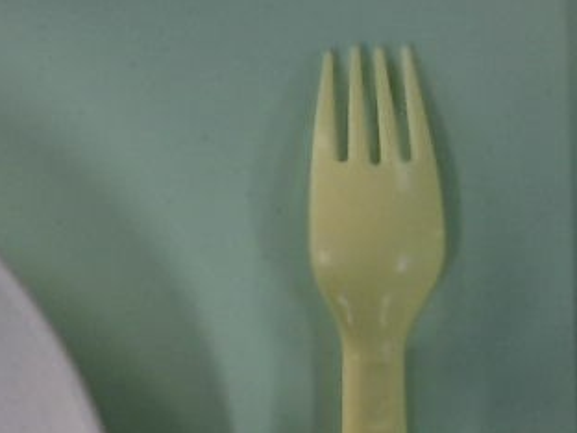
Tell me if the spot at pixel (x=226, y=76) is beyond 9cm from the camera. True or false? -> true
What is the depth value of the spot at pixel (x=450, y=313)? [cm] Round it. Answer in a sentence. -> The spot at pixel (x=450, y=313) is at a depth of 17cm.
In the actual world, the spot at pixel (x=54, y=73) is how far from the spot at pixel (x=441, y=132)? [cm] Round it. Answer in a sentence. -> The distance separating the spot at pixel (x=54, y=73) and the spot at pixel (x=441, y=132) is roughly 8cm.
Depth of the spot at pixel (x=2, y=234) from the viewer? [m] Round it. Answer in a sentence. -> The spot at pixel (x=2, y=234) appears at a camera distance of 0.18m.
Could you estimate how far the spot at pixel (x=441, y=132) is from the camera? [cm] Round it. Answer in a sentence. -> The distance from the camera to the spot at pixel (x=441, y=132) is 17cm.
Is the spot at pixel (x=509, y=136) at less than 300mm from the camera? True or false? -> true
